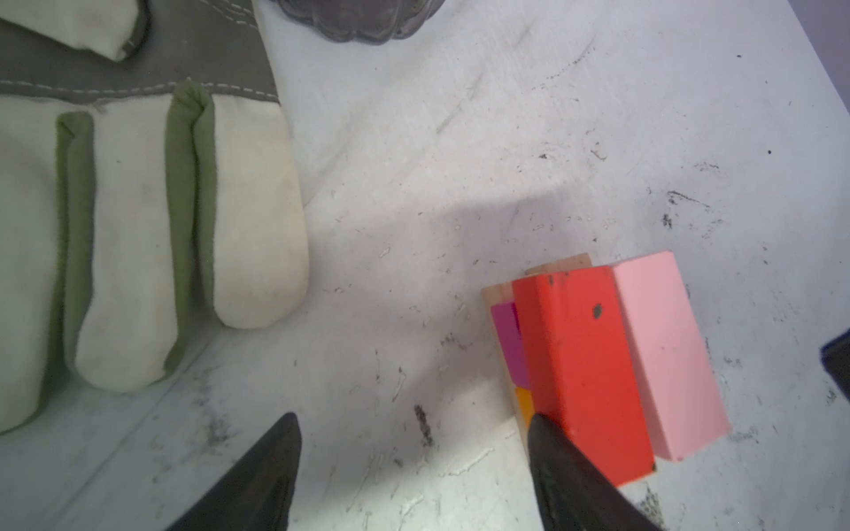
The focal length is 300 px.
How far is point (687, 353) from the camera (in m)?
0.101
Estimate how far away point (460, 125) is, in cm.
14.8
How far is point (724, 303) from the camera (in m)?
0.173
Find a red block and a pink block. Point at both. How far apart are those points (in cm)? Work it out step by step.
Red block: pixel (568, 305), depth ≈ 9.2 cm
Pink block: pixel (677, 386), depth ≈ 9.8 cm
Offset in the image plane ≈ 4.6 cm
Depth offset = 9.8 − 9.2 = 0.6 cm
Straight-line distance = √(offset in the image plane² + depth offset²) = √(4.6² + 0.6²) = 4.6 cm
